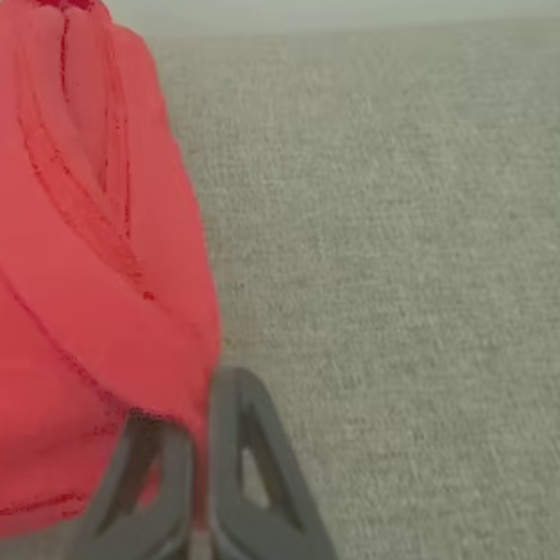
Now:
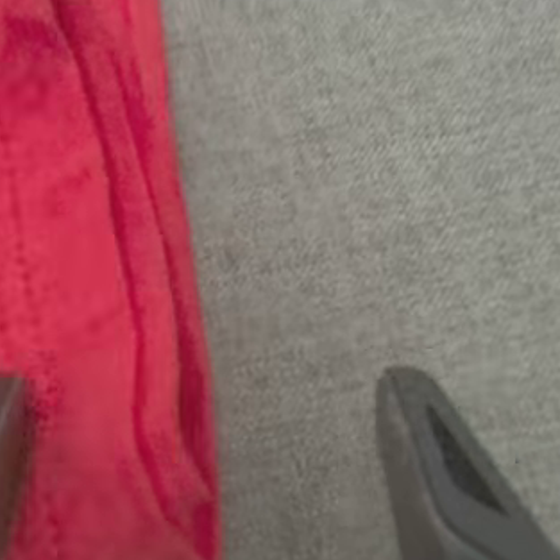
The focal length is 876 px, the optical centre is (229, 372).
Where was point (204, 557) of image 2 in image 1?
moved
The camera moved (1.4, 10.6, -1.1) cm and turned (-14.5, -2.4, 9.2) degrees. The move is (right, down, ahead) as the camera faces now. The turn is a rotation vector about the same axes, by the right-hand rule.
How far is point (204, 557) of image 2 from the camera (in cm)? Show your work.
In image 1: it moved, so can't triangulate
Estimated depth ≈ 11.0 cm
